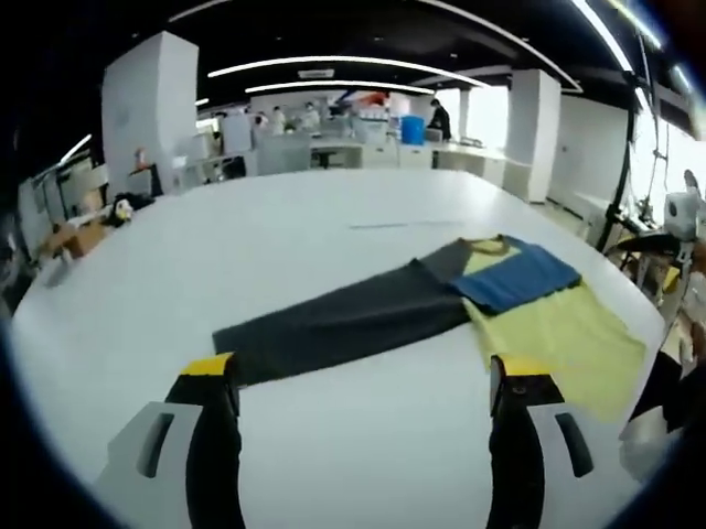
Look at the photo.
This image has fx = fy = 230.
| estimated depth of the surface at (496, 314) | 27.4 centimeters |
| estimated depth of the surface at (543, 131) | 275.9 centimeters |
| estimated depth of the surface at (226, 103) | 471.3 centimeters |
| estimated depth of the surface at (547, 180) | 326.9 centimeters |
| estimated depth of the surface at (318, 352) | 23.2 centimeters |
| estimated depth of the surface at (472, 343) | 24.1 centimeters |
